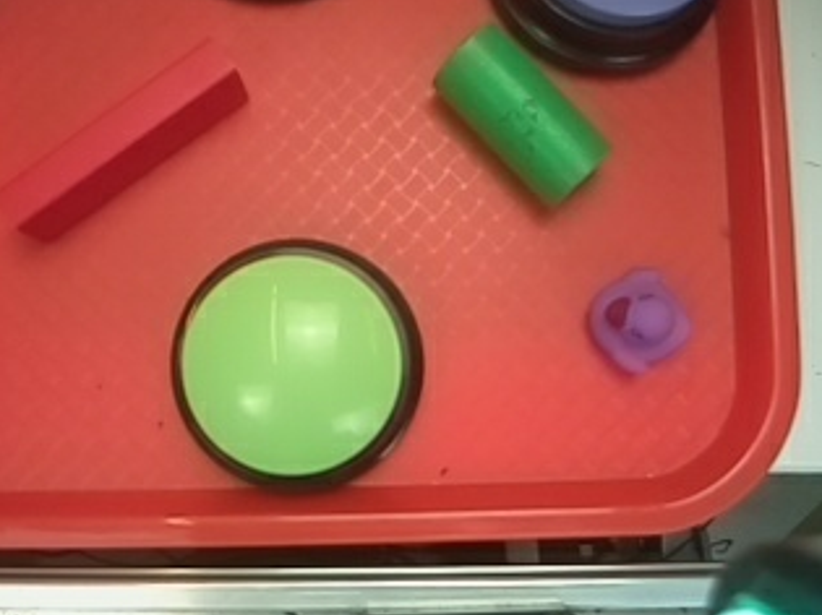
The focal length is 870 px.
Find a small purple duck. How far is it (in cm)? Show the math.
Location: (643, 321)
Edges: (612, 284), (664, 362)
Span in pixels = sqrt((664 - 612)**2 + (362 - 284)**2) = 94 px
Physical span ~ 3.2 cm
Depth = focal length * physical span / span in pixels = 870 * 3.2 / 94 = 29.6 cm
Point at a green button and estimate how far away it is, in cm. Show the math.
Location: (298, 363)
Edges: (173, 364), (421, 364)
Span in pixels = 421 - 173 = 248 px
Physical span ~ 7.9 cm
Depth = focal length * physical span / span in pixels = 870 * 7.9 / 248 = 27.7 cm
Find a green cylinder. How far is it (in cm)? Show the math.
Location: (520, 118)
Edges: (457, 48), (583, 180)
Span in pixels = sqrt((583 - 457)**2 + (180 - 48)**2) = 182 px
Physical span ~ 6.1 cm
Depth = focal length * physical span / span in pixels = 870 * 6.1 / 182 = 29.2 cm
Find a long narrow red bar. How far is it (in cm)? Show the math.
Location: (126, 136)
Edges: (13, 224), (236, 65)
Span in pixels = sqrt((236 - 13)**2 + (224 - 65)**2) = 274 px
Physical span ~ 9.1 cm
Depth = focal length * physical span / span in pixels = 870 * 9.1 / 274 = 28.9 cm
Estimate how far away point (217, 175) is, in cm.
30.6
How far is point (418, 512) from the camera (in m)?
0.291
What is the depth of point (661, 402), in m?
0.308
